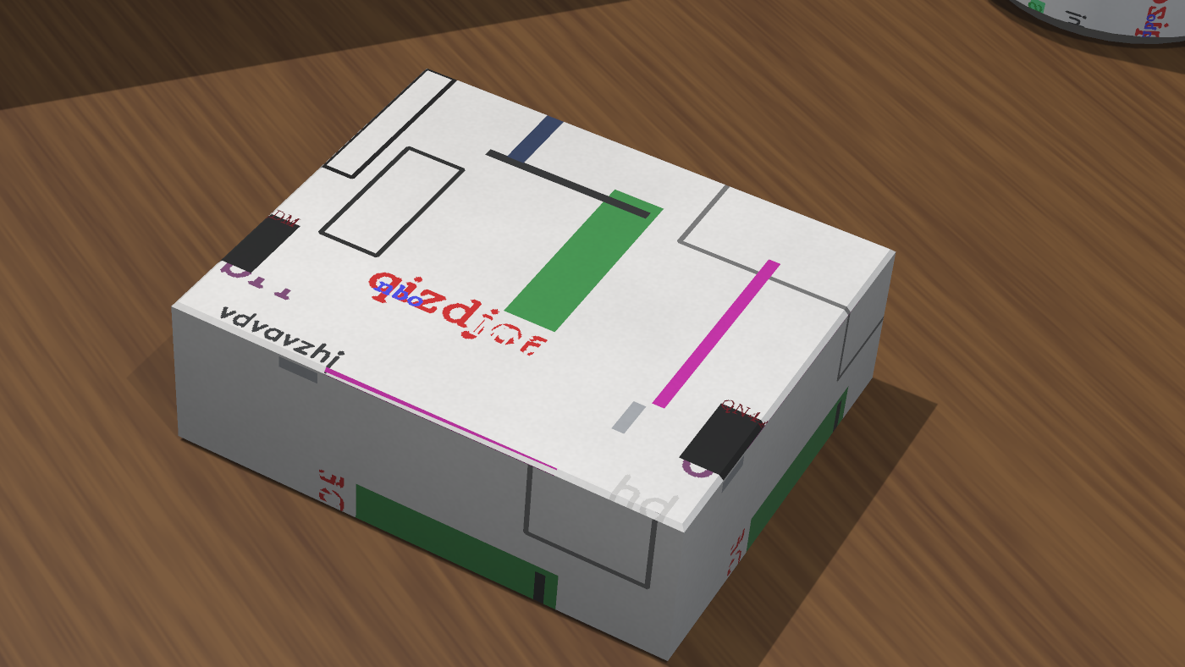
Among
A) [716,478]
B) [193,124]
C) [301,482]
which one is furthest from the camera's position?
[193,124]

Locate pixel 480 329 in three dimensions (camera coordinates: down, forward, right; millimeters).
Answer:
(-1, 420, -18)

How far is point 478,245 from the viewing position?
43.5 centimetres

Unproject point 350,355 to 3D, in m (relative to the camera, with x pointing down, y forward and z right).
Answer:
(0.004, 0.413, -0.038)

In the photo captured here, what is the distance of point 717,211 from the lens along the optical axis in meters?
0.45

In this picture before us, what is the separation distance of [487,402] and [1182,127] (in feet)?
0.61

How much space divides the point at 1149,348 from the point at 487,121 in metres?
0.13

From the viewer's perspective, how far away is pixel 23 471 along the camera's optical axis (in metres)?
0.43

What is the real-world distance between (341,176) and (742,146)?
9.7 cm

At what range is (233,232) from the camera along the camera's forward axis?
48.1 cm

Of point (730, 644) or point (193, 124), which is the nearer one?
point (730, 644)

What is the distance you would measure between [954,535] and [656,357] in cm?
6.1

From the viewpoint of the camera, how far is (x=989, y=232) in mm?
496

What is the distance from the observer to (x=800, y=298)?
431 millimetres

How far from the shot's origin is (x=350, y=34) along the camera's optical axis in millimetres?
530

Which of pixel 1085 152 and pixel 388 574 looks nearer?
pixel 388 574

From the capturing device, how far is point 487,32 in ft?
1.75
